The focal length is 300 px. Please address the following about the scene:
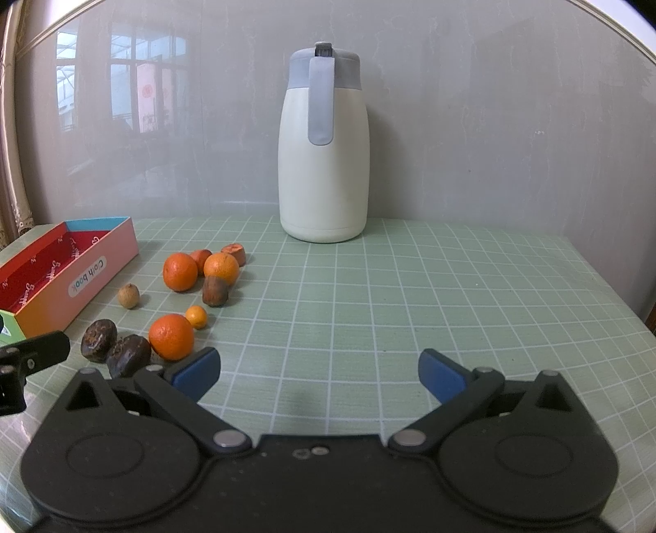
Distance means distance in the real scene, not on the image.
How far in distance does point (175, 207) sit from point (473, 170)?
21.98 inches

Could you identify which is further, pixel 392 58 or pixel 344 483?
pixel 392 58

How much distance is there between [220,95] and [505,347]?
1.782 feet

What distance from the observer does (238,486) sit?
0.043 m

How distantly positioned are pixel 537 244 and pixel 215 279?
511 mm

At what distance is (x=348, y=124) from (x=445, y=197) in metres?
0.242

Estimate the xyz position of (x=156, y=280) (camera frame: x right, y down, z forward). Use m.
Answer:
(-0.201, 0.001, 0.337)

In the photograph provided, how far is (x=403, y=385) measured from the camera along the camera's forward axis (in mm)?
215

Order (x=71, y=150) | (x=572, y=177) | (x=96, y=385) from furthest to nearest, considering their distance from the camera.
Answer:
(x=71, y=150), (x=572, y=177), (x=96, y=385)

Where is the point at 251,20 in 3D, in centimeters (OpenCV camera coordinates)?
(-11.4, -42.7, 36.0)

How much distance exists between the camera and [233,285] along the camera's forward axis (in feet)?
1.081

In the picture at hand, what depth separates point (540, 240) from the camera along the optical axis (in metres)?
0.458

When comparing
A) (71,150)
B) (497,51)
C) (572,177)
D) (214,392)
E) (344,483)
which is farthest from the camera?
(71,150)

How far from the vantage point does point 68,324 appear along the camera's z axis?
25.2 cm

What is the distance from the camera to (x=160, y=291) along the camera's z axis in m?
0.316

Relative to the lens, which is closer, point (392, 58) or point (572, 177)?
point (392, 58)

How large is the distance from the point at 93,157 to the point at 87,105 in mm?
123

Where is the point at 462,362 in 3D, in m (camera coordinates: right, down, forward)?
(0.119, 0.069, 0.231)

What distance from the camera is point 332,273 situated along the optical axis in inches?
13.83

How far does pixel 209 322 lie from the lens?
10.84 inches

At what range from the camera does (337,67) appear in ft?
0.986

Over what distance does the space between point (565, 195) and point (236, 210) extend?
64.8 cm
